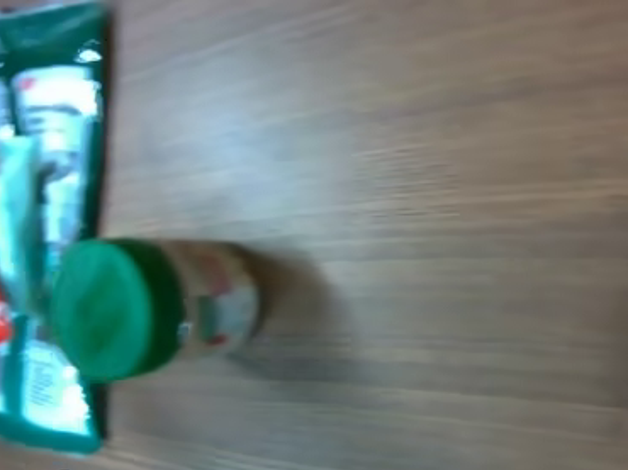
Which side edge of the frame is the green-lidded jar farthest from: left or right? right
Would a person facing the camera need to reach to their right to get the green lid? yes
